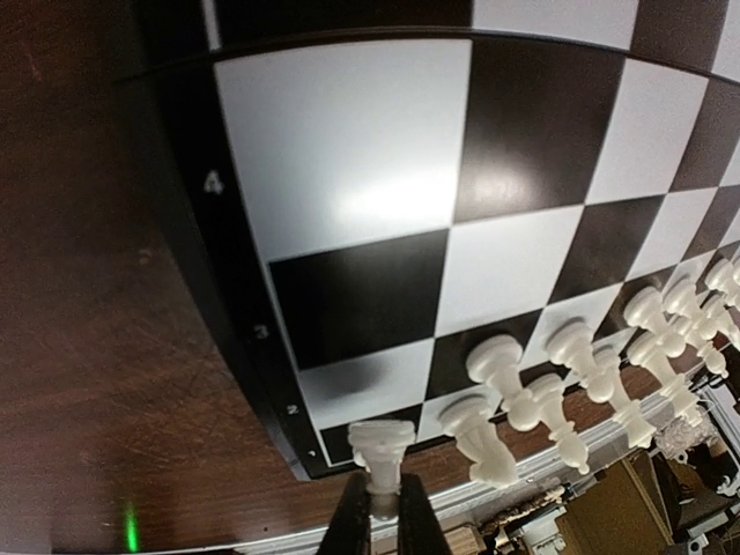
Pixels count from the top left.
How far is the point at (628, 126) from the point at (261, 282) in cm?

~7.4 centimeters.

What's the depth of the point at (117, 296) in this frame in cm?

~7.2 centimeters.

From where the camera sits, does the point at (367, 408) lie nearer than the point at (261, 282)?

No.

Can you tell how far the point at (589, 154) is from the camera in cm?

~6.3 centimeters.

Find the distance between the point at (405, 501) and the camera. Measure in cm.

~7.7 centimeters.

How do the point at (705, 343) and the point at (628, 126) compare, which is closer to the camera?

The point at (628, 126).

